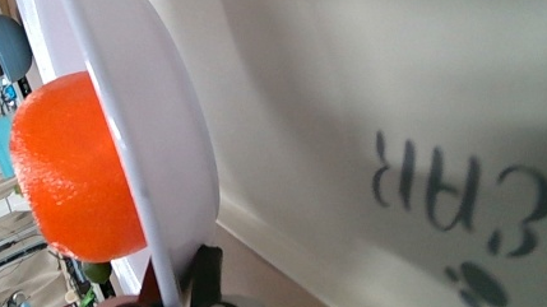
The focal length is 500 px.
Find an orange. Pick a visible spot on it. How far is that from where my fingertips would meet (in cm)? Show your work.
Where the fingertips would meet: pixel (187, 271), depth ≈ 16.4 cm
Orange: pixel (68, 167), depth ≈ 16.2 cm
Forward = object depth - fingertip depth = 16.2 - 16.4 = -0.2 cm
Right of the fingertips ≈ -3.9 cm
Down from the fingertips ≈ -3.5 cm
Total distance = √(forward² + right² + down²) = √((-0.2)² + (-3.9)² + (-3.5)²) = 5.2 cm
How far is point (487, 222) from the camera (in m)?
0.13
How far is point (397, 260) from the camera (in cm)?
17.5
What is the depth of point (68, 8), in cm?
11.6
